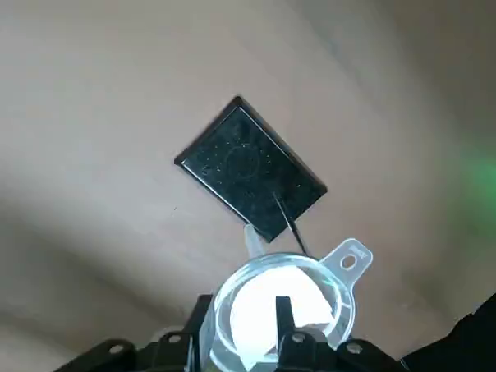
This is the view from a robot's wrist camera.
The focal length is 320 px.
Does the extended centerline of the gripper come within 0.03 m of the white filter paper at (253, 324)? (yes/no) yes
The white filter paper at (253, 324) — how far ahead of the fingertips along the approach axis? 2 cm
